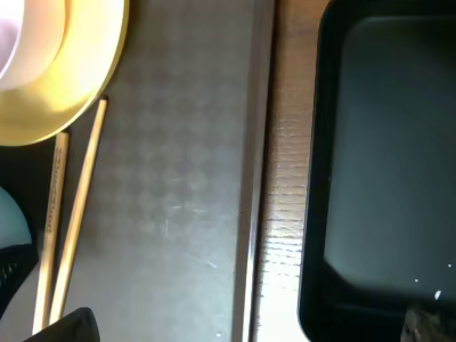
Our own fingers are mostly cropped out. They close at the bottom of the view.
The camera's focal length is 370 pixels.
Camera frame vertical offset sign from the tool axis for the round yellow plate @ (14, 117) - Up.
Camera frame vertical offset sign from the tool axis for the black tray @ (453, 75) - Up.
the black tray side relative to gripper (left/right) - Right.
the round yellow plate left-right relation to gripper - Left.
